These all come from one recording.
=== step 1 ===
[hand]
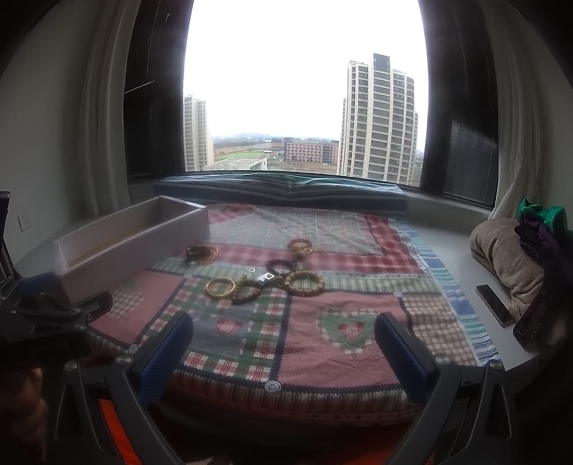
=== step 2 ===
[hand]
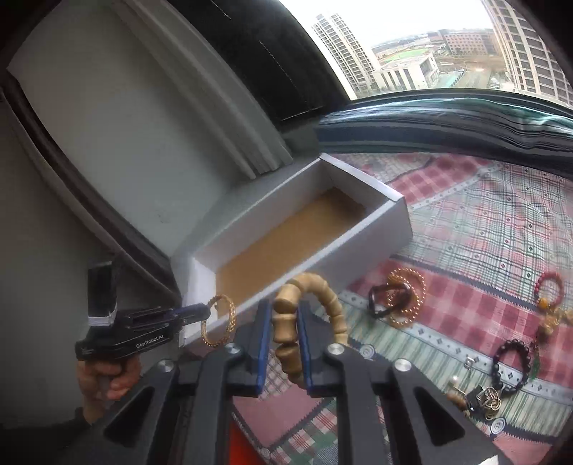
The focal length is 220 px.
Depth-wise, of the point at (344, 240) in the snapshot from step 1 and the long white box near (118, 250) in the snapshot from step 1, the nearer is the long white box near (118, 250) in the snapshot from step 1.
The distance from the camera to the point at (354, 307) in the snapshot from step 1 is 0.408 m.
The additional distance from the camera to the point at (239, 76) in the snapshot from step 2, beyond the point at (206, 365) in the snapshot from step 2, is 0.777 m.
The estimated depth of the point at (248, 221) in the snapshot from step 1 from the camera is 0.782 m.
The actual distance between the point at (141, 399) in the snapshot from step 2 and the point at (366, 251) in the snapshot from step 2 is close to 0.340 m.
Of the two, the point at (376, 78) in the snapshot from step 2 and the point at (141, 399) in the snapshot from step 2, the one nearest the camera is the point at (141, 399) in the snapshot from step 2.
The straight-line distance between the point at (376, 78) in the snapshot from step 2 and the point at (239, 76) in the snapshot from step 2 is 0.685 m.
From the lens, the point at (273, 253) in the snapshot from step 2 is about 0.547 m away.
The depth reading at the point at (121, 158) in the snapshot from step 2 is 0.793 m.
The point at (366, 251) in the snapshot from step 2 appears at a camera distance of 0.333 m.
